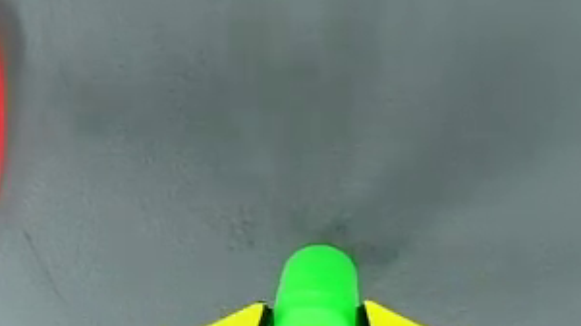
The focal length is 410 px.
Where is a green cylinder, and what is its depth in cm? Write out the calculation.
Pixel: (315, 311)
Opposite edges: (273, 313), (358, 313)
Apparent size = 358 - 273 = 85 px
True size ≈ 2.3 cm
Depth = focal length * true size / apparent size = 410 * 2.3 / 85 = 11.1 cm
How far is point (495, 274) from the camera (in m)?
0.159
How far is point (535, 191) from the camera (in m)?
0.156
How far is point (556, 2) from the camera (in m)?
0.151
